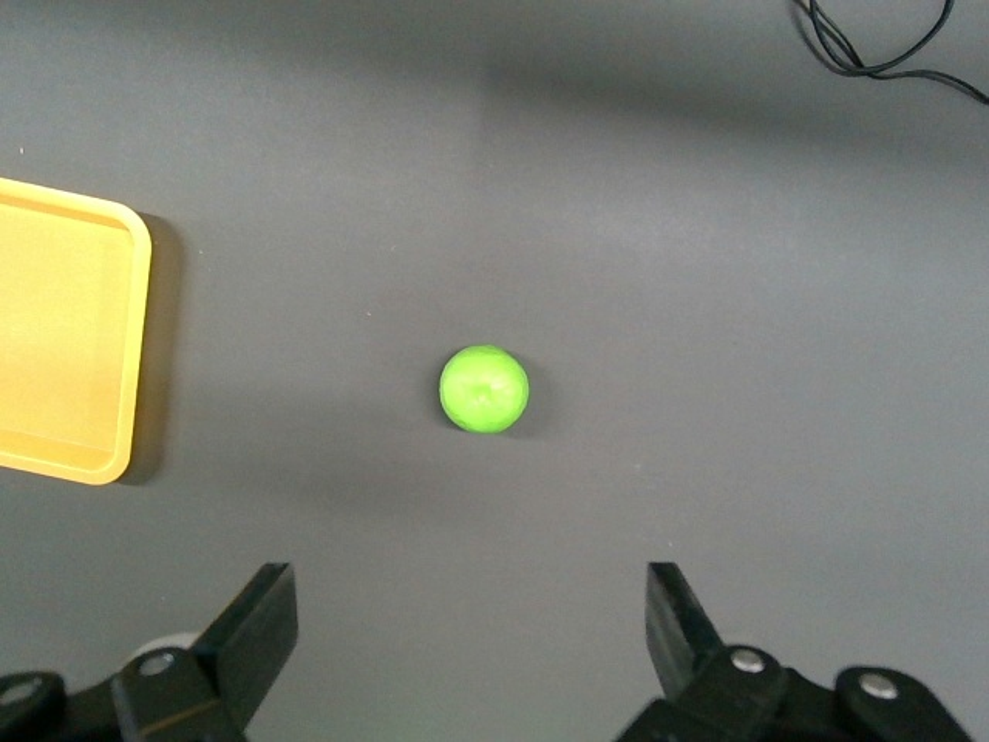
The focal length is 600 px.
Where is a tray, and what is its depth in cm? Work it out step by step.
Pixel: (73, 251)
Edges: (75, 195), (75, 479)
Size in pixels = 479 - 195 = 284 px
Physical size ≈ 26.3 cm
Distance from the camera = focal length · physical size / size in pixels = 600 · 26.3 / 284 = 55.6 cm
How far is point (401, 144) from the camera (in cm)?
52.9
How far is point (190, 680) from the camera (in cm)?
10.1
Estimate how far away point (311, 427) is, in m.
0.58
